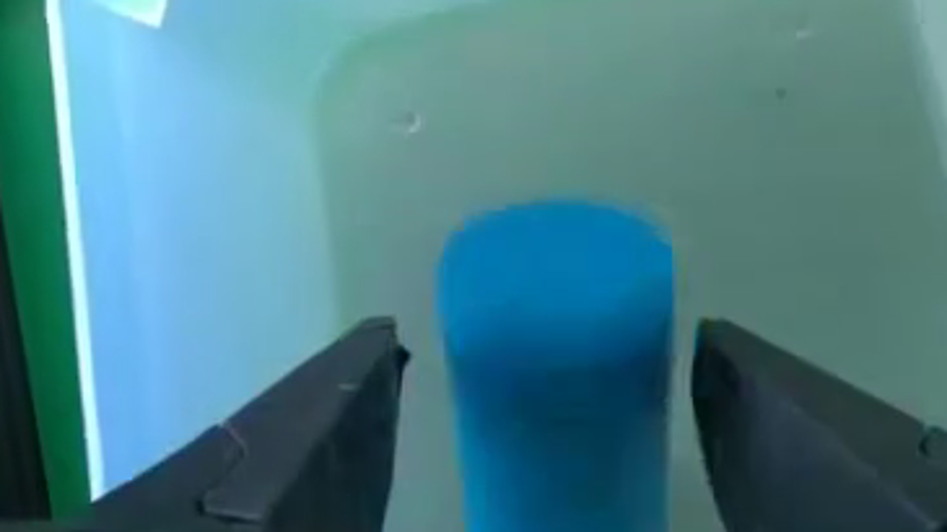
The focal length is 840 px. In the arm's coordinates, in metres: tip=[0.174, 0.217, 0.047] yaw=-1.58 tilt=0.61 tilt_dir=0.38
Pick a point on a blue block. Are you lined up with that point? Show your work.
Blue block: pixel (553, 281)
Where the gripper would land if lowered straight down: (549, 354)
Error right in the picture ≈ 0.002 m
Error up in the picture ≈ 0.008 m
Picture right, in the arm's axes = (cos(yaw), sin(yaw)) = (cos(-1.58), sin(-1.58)) = (-0.009, -1.000)
Picture up, in the arm's axes = (-sin(yaw), cos(yaw)) = (1.000, -0.009)
Move = error right · picture right + error up · picture up = 0.002 · (-0.009, -1.000) + 0.008 · (1.000, -0.009) = (0.008, -0.002) m
Target = tip + move = (0.174, 0.217) + (0.008, -0.002) = (0.182, 0.215) m
Length of the move = √(0.008² + (-0.002)²) = 0.008 m
Lined up (within 0.02 m)? 0.008 < 0.02, so yes
